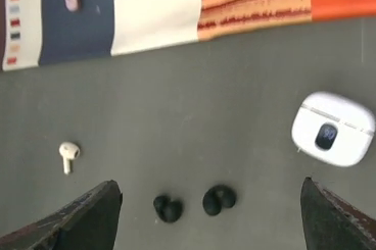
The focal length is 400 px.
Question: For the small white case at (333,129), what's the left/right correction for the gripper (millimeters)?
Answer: Right by 81 mm

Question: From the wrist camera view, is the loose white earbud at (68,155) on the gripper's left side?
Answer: Yep

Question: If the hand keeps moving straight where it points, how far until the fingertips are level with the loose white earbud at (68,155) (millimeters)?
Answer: 150 mm

